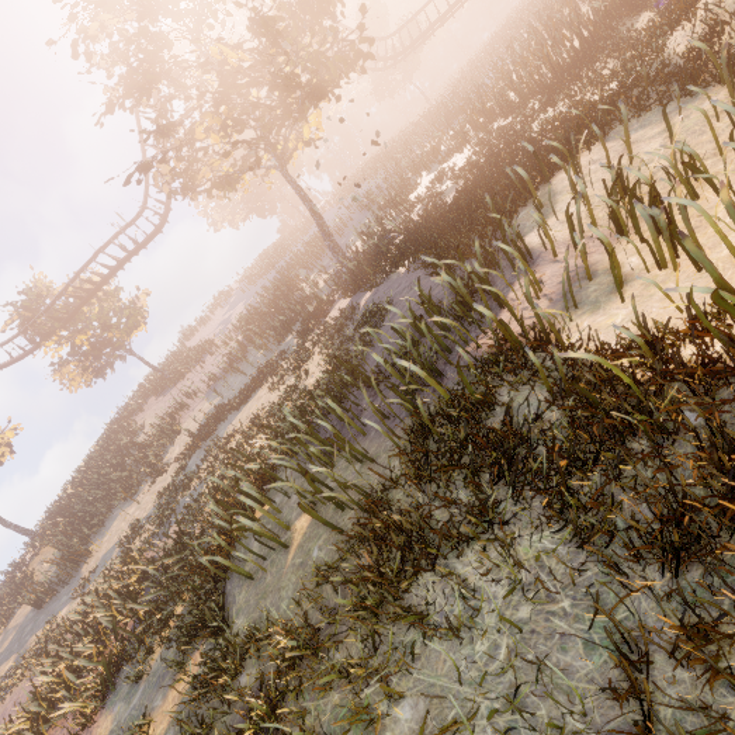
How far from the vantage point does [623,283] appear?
5.95 metres

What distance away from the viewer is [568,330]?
5954 mm

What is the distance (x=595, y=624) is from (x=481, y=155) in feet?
61.4

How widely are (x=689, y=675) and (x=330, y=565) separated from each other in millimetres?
3876

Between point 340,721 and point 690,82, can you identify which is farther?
point 690,82

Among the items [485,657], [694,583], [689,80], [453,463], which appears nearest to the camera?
[694,583]

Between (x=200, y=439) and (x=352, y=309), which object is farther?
(x=200, y=439)

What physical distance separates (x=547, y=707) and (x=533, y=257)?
23.9 ft

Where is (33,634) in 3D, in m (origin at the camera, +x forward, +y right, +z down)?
(20.71, -15.05, 12.15)

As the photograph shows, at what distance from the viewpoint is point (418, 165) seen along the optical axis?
28.5m

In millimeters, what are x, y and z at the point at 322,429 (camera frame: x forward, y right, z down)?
(10488, -1008, 1473)

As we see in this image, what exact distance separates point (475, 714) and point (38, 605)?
27787mm

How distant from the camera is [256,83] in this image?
16209mm

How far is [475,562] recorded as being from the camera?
4.10 meters

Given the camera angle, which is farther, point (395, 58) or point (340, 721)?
point (395, 58)

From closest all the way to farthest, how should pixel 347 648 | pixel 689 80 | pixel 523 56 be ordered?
1. pixel 347 648
2. pixel 689 80
3. pixel 523 56

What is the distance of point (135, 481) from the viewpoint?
25.9 meters

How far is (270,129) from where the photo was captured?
18.9 m

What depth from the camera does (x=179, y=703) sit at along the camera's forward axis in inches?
246

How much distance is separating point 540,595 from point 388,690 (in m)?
1.47

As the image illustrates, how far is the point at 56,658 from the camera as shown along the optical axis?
13027 mm

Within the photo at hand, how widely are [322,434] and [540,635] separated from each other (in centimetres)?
722

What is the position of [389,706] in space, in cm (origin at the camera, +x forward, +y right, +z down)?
(361, 20, 284)
